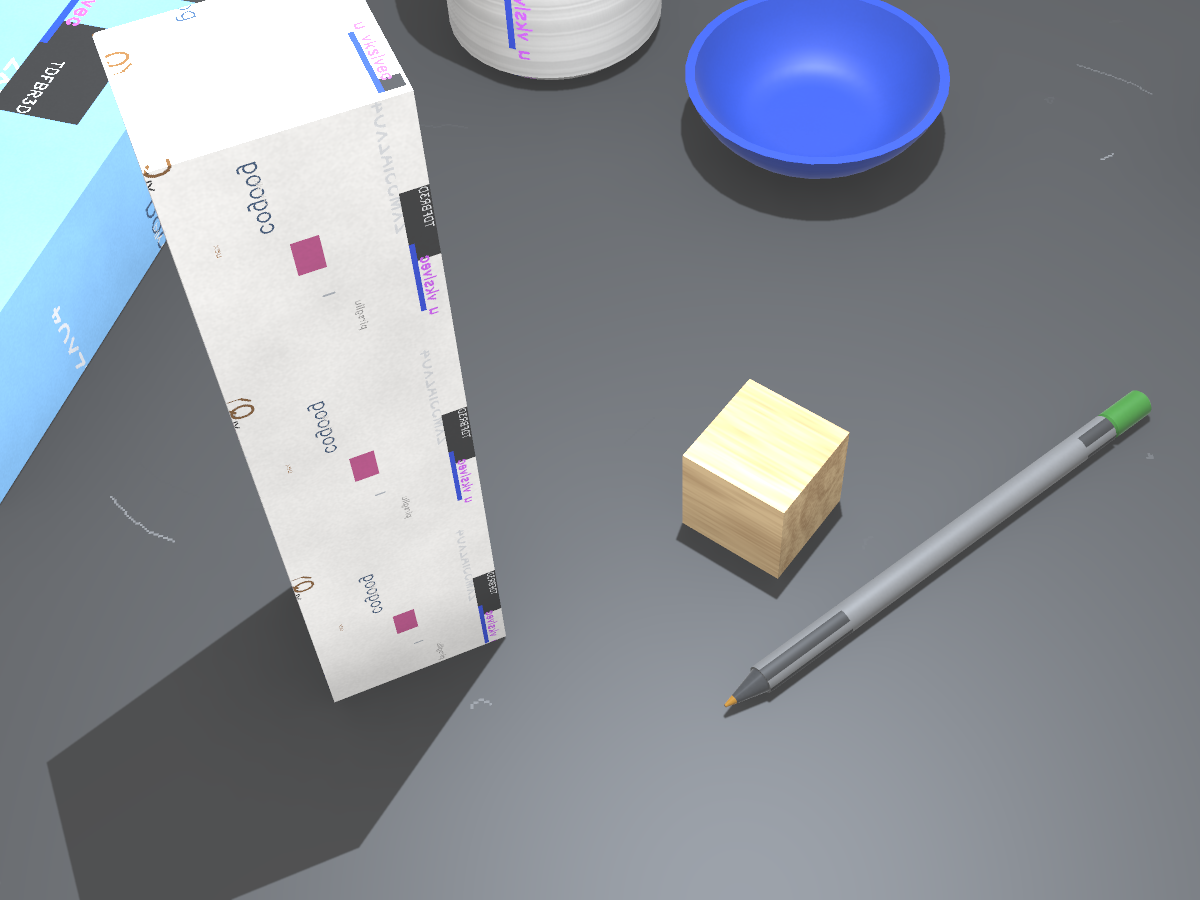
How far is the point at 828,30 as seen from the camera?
53.0 centimetres

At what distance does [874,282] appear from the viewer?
1.585 ft

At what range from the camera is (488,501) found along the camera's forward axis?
0.44 meters

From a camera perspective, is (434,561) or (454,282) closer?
(434,561)

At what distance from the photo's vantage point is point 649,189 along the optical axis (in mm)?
510

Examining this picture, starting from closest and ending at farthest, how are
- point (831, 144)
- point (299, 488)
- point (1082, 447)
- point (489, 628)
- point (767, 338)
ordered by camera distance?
point (299, 488)
point (489, 628)
point (1082, 447)
point (767, 338)
point (831, 144)

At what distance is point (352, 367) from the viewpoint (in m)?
0.32

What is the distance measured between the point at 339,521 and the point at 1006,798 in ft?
0.56

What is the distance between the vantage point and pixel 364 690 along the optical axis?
40.8 cm

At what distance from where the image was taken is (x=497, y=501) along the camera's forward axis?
441 millimetres

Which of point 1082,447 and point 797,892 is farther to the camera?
point 1082,447

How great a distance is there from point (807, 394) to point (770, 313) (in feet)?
0.10

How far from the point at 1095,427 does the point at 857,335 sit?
0.07 metres

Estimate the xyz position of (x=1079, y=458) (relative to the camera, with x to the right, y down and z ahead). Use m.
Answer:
(0.128, 0.002, 0.435)

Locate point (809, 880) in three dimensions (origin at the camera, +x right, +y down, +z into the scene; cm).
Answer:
(4.8, 9.9, 37.5)

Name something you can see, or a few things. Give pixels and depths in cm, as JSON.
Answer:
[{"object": "bowl", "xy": [817, 83], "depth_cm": 53.0}, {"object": "pen", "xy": [940, 548], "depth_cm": 41.8}]

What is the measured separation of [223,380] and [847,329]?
0.728ft

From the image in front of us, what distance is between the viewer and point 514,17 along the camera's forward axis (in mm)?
516
